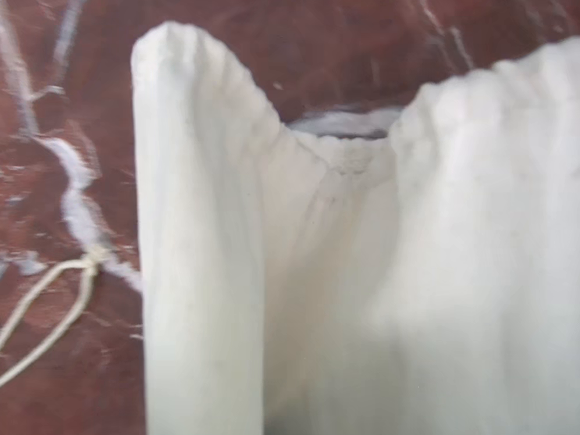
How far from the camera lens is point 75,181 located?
0.15 metres

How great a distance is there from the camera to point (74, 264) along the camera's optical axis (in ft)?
0.49

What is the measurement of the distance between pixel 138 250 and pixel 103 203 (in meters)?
0.03

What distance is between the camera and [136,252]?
5.87 inches

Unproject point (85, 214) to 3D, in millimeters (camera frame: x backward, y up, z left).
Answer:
(-153, 1, 87)

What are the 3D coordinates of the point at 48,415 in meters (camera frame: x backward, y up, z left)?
(-0.140, -0.072, 0.094)

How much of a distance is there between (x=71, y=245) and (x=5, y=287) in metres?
0.03

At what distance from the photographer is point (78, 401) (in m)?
0.14

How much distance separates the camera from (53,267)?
15.0cm

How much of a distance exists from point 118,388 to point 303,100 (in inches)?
4.93

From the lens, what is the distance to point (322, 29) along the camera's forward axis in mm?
161

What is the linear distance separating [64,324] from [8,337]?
26mm

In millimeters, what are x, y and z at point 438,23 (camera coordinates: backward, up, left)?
(-158, 69, -55)

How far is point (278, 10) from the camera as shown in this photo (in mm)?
163

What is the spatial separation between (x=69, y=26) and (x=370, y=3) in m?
0.14

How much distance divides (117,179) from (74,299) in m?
0.05

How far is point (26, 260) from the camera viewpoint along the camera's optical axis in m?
0.15

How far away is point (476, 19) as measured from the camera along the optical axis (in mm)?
158
